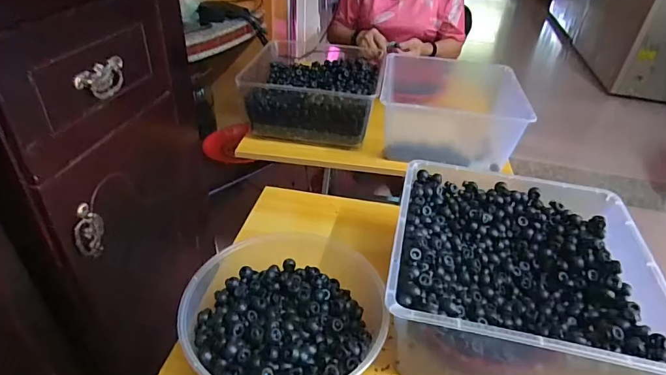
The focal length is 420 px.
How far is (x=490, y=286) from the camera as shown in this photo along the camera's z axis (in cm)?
53.0

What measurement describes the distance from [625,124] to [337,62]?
168.0 centimetres

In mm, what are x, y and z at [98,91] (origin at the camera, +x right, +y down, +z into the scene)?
(-309, -126, 560)

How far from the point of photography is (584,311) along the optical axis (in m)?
0.50

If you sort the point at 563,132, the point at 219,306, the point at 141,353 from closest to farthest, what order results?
1. the point at 219,306
2. the point at 141,353
3. the point at 563,132

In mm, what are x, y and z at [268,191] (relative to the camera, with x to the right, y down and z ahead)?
(-121, 7, 789)

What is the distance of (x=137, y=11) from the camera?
0.60 meters

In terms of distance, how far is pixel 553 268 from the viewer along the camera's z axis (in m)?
0.56

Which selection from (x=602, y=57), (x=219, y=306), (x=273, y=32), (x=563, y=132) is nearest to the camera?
(x=219, y=306)

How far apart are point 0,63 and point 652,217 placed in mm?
1836

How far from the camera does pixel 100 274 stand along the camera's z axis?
65.3 centimetres

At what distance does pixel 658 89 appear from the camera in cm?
203.6

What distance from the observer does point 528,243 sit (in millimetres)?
588

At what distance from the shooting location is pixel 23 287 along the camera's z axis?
576 millimetres

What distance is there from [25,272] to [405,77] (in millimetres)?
940

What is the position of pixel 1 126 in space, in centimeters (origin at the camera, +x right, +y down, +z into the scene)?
(-35.2, -6.5, 45.2)

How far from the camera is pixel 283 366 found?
44.7cm

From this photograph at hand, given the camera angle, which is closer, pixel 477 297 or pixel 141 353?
pixel 477 297

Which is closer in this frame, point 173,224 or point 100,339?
point 100,339

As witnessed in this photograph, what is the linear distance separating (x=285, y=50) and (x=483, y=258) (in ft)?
4.02

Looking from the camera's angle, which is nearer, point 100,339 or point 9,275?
point 9,275

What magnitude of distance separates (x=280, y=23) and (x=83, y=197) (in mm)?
1098

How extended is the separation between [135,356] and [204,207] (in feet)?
1.04
